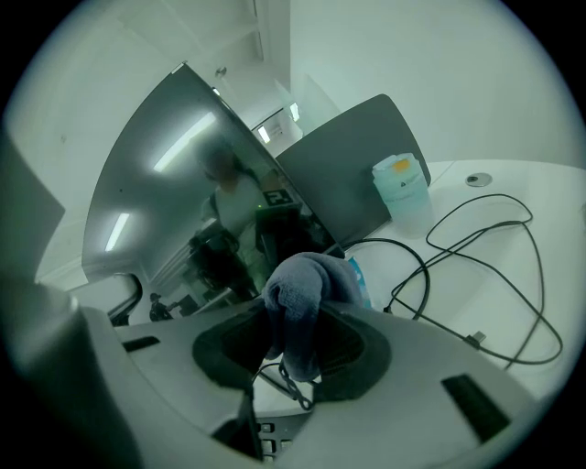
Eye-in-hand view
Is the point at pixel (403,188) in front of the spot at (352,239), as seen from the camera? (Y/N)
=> Y
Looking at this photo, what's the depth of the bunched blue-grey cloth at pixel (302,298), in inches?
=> About 2.9 in
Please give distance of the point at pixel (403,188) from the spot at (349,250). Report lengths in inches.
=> About 6.6 in
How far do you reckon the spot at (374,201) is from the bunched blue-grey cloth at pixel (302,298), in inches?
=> About 10.6 in
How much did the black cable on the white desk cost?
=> Can't tell from the photo.
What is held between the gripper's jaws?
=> A blue-grey cloth.
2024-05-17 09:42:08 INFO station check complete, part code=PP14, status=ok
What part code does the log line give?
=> The part code in the log line is PP14.
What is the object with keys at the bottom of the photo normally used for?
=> Typing on a computer.
